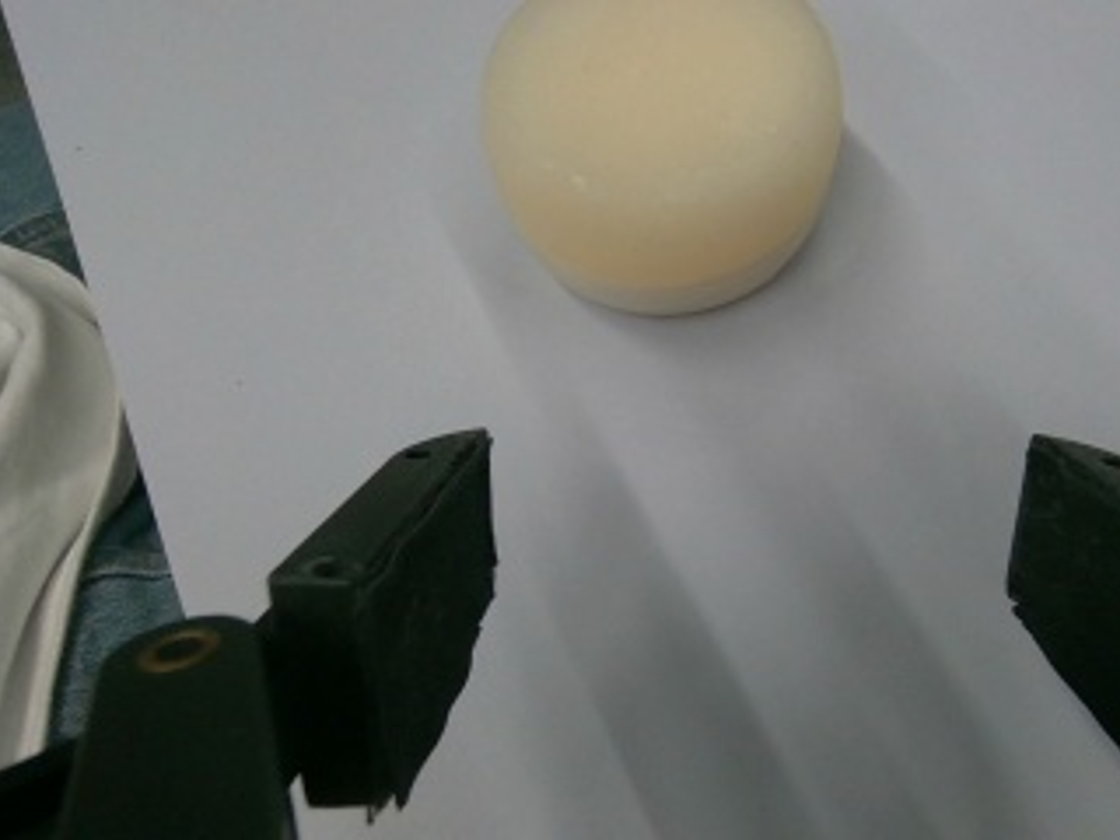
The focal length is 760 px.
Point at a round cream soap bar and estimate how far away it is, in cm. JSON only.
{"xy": [666, 99], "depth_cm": 12.2}
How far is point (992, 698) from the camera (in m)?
0.120
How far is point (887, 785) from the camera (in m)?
0.116
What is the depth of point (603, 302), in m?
0.146
